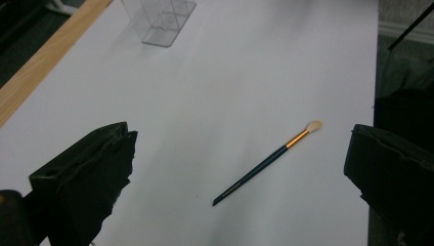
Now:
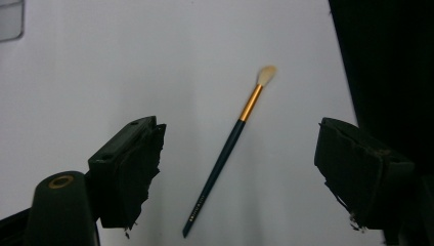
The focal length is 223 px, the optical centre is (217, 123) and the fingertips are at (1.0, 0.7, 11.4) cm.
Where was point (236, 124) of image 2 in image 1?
[280, 148]
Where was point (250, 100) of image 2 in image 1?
[296, 137]
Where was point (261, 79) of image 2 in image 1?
[309, 127]
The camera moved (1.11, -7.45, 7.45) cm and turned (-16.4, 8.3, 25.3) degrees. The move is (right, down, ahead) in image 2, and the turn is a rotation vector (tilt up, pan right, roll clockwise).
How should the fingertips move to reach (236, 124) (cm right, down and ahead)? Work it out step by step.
In image 1: (280, 148)
Lens distortion: small
With the camera's turn undone = (280, 148) rotated by (16.4, -8.3, -25.3) degrees = (239, 63)
Disparity in y = 63 - 124 = -61 px
Pixels from centre = 63 - 123 = -60 px
Depth = (focal length × move down - pixels from centre × move ahead) / disparity = (223 × (-7.45) - (-60) × 7.45) / (-61) = (-1661.35 - (-447)) / (-61) = -1214.35 / (-61) = 19.9 cm
Right of the camera = (x - centre x) × depth / focal length = (236 - 217) × 19.9 / 223 = 1.7 cm
Down from the camera = (y - centre y) × depth / focal length = (124 - 123) × 19.9 / 223 = 0.1 cm
Offset = (right, down, depth) - fingertips = (1.7, 0.1, 19.9) - (1.0, 0.7, 11.4) = (0.7, -0.6, 8.5) cm
Between the fingers? no
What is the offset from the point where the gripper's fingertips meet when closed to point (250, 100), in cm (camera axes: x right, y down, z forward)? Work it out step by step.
In image 1: (296, 137)
Lens distortion: small
With the camera's turn undone = (296, 137) rotated by (16.4, -8.3, -25.3) degrees = (249, 46)
Disparity in y = 46 - 100 = -54 px
Pixels from centre = 46 - 123 = -77 px
Depth = (focal length × move down - pixels from centre × move ahead) / disparity = (223 × (-7.45) - (-77) × 7.45) / (-54) = (-1661.35 - (-573.65)) / (-54) = -1087.7 / (-54) = 20.1 cm
Right of the camera = (x - centre x) × depth / focal length = (250 - 217) × 20.1 / 223 = 3.0 cm
Down from the camera = (y - centre y) × depth / focal length = (100 - 123) × 20.1 / 223 = -2.1 cm
Offset = (right, down, depth) - fingertips = (3.0, -2.1, 20.1) - (1.0, 0.7, 11.4) = (2.0, -2.8, 8.7) cm
Between the fingers? no
